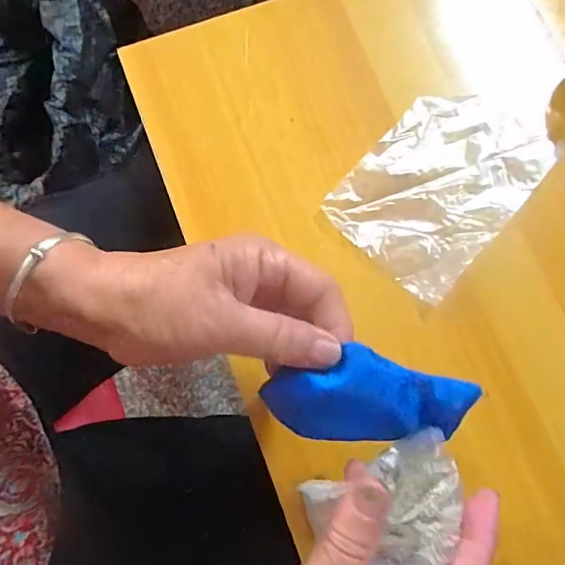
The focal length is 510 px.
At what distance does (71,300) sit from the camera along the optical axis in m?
0.228

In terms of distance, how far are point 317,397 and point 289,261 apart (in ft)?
0.213

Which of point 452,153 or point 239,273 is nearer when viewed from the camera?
point 239,273

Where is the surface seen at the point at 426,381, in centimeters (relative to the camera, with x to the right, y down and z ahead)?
(6.6, 4.5, 23.5)

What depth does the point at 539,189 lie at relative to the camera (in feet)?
1.149

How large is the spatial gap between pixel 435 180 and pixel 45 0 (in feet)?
1.820

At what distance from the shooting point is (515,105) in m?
0.364

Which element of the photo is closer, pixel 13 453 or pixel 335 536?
pixel 335 536

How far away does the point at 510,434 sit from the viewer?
1.066ft

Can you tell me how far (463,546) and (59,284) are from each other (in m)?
0.214

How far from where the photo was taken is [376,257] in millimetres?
337

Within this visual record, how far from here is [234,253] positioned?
0.231m

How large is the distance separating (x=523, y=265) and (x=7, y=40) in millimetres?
699

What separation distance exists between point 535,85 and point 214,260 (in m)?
0.291

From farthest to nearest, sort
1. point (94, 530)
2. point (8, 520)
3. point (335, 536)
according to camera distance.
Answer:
1. point (94, 530)
2. point (8, 520)
3. point (335, 536)

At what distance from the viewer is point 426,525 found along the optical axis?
0.761 feet

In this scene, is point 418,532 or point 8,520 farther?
point 8,520

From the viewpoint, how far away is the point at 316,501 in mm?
245

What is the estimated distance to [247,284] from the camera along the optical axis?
9.33 inches

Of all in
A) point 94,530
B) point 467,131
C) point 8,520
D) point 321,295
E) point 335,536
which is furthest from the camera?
point 94,530

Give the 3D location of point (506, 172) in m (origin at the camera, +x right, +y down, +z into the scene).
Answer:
(0.154, -0.075, 0.352)

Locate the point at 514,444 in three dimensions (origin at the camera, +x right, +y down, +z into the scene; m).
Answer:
(0.146, 0.102, 0.324)

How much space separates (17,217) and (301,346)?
0.155 m
